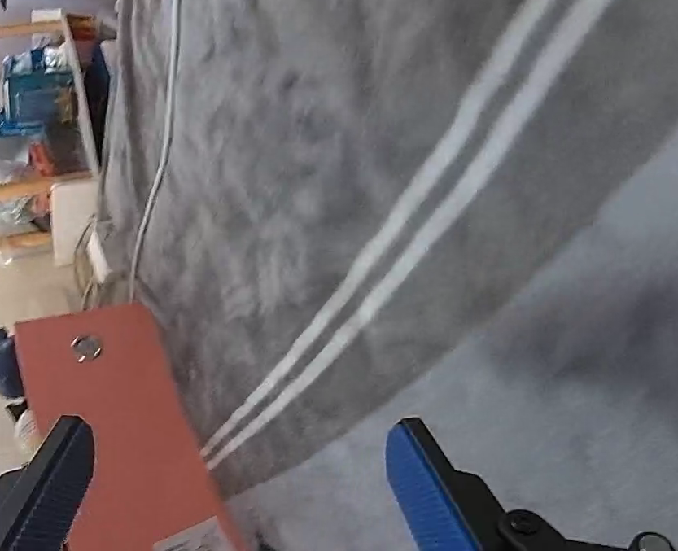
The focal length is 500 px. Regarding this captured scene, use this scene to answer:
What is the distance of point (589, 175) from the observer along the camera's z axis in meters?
0.09

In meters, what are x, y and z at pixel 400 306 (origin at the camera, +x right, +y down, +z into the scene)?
(0.018, 0.009, 0.150)

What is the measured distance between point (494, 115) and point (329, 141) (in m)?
0.07

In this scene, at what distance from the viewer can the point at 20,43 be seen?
95.5 cm

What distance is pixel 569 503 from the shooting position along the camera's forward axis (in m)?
0.10

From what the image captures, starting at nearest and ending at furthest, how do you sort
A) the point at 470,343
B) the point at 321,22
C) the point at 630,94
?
the point at 630,94
the point at 470,343
the point at 321,22

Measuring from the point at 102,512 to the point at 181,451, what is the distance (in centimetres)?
8.0

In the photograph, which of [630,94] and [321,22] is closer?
[630,94]

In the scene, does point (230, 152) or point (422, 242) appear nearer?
point (422, 242)

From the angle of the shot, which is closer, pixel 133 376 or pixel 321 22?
pixel 321 22

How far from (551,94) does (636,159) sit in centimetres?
2.3

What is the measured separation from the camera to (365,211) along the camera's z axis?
0.16 metres

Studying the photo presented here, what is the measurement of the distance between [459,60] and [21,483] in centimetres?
13.3

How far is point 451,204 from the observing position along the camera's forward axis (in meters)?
0.13

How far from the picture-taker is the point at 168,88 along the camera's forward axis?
272 mm

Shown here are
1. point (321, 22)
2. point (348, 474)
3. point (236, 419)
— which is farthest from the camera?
point (236, 419)

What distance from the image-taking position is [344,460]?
0.19 m

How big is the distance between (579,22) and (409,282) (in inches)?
3.38

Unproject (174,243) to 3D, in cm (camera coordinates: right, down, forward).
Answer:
(-10.7, -2.1, 31.4)

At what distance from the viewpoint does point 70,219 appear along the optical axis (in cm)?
67.8

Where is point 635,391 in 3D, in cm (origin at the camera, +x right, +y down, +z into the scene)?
(6.2, 2.2, 8.9)

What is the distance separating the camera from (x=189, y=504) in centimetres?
32.9

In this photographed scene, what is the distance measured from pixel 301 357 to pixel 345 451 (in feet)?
0.14
